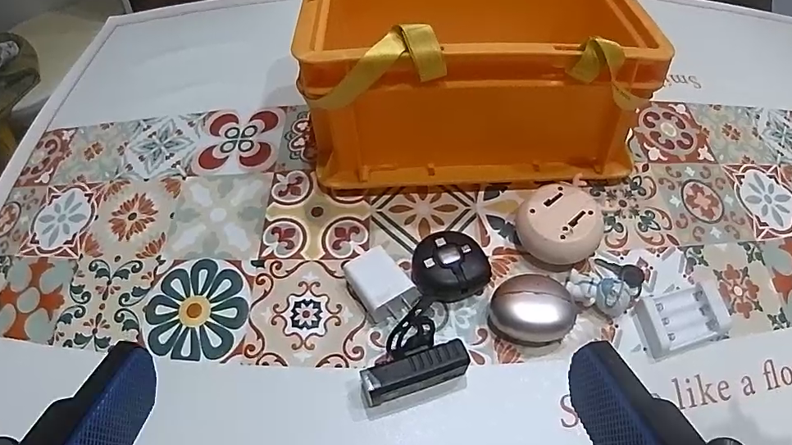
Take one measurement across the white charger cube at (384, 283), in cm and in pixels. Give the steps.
Real size ≈ 4.0 cm
Opposite edges: (358, 301), (404, 271)
Size in the image = sqrt((404 - 358)^2 + (301 - 271)^2) = 55 px
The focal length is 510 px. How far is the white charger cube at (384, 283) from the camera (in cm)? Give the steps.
Distance = focal length * real size / size in the image = 510 * 4.0 / 55 = 37.1 cm
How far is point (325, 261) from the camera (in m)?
0.402
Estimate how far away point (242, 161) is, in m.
0.485
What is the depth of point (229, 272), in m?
0.402
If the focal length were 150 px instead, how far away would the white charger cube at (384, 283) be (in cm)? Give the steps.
Distance = focal length * real size / size in the image = 150 * 4.0 / 55 = 10.9 cm
